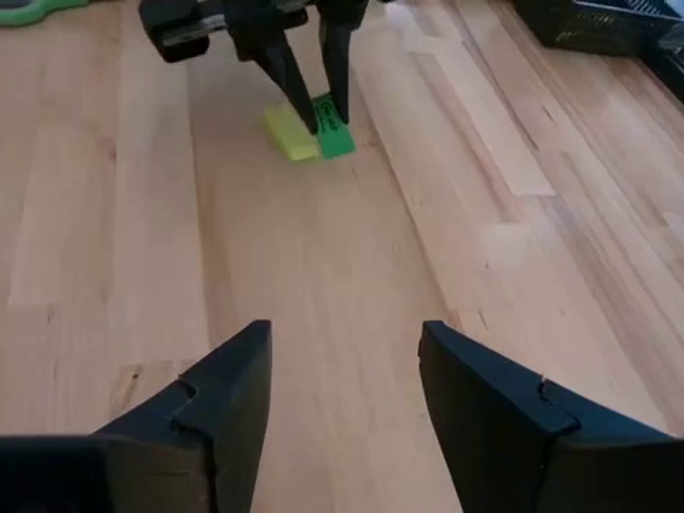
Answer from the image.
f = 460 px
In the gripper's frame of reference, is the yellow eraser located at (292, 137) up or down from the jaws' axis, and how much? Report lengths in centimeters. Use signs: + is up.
2.3

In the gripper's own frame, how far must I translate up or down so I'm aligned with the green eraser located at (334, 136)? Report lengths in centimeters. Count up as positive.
2.8

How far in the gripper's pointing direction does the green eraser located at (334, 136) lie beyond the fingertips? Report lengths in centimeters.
19.6

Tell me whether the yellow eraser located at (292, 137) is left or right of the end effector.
left

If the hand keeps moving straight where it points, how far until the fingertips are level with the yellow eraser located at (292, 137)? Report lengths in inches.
9.4

